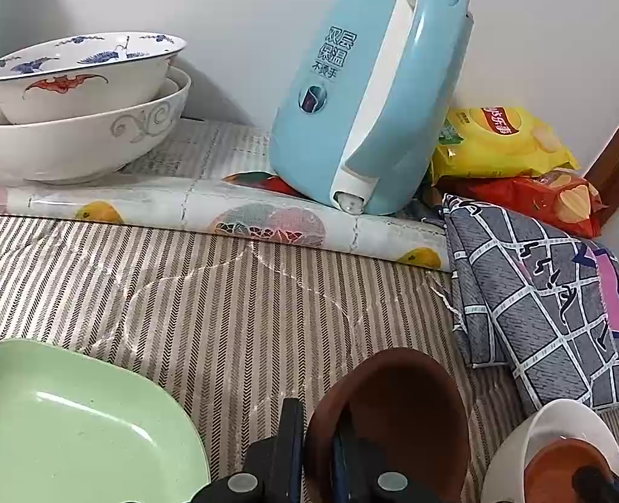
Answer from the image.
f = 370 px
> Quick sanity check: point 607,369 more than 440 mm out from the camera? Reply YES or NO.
NO
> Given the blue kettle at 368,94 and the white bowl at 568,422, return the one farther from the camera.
The blue kettle is the more distant one.
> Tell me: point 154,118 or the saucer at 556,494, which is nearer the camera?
It looks like the saucer at 556,494 is nearer.
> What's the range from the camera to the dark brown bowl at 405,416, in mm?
The camera is 126 mm from the dark brown bowl at 405,416.
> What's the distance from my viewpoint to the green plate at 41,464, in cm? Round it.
Maybe 12 cm.
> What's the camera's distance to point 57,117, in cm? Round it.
20 cm or so.
